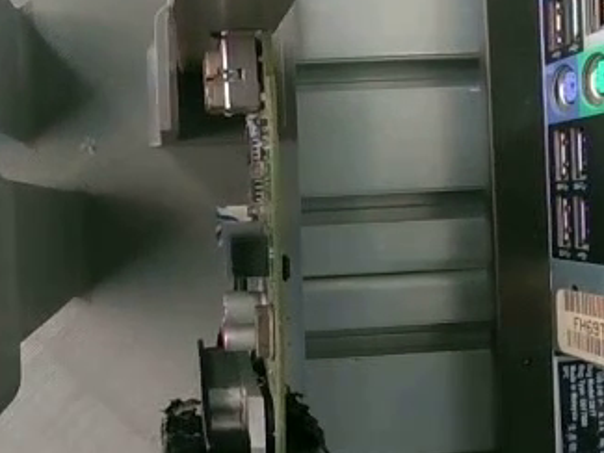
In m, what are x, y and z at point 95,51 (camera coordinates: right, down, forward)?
(-0.060, -0.051, 0.206)

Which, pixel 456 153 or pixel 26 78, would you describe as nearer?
pixel 26 78

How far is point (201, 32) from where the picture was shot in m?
0.136

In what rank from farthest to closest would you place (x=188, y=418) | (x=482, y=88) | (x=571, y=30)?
(x=482, y=88)
(x=571, y=30)
(x=188, y=418)

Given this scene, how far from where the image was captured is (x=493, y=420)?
8.98 inches

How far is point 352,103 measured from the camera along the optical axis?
8.74 inches

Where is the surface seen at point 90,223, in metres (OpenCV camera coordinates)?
(-0.061, -0.001, 0.205)

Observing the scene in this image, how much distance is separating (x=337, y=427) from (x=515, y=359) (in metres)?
0.055

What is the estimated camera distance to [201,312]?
8.31 inches

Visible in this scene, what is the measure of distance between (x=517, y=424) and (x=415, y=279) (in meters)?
0.050

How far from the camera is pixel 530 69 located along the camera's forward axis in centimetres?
21.1

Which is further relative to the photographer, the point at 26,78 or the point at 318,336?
the point at 318,336

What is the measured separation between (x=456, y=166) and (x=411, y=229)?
2.3 cm

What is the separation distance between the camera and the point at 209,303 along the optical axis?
0.694ft

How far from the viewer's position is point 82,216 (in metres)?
0.205

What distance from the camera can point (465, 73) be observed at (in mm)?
226

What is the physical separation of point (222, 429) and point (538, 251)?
0.117 meters
